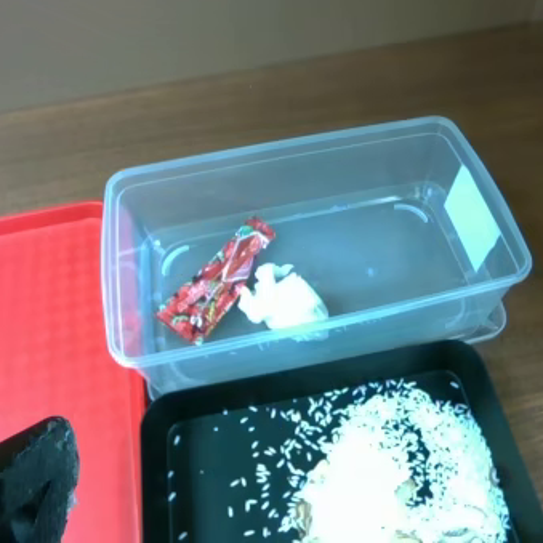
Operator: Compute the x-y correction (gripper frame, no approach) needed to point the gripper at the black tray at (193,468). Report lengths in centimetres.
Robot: 10.3 cm left, then 24.6 cm down
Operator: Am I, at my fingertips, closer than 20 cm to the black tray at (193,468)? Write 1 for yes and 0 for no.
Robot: 0
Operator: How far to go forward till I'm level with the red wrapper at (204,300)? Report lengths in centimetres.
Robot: 33.1 cm
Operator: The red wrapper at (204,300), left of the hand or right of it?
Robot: left
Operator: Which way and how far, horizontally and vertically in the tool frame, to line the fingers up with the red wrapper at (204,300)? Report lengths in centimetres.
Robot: 11.0 cm left, then 15.9 cm down
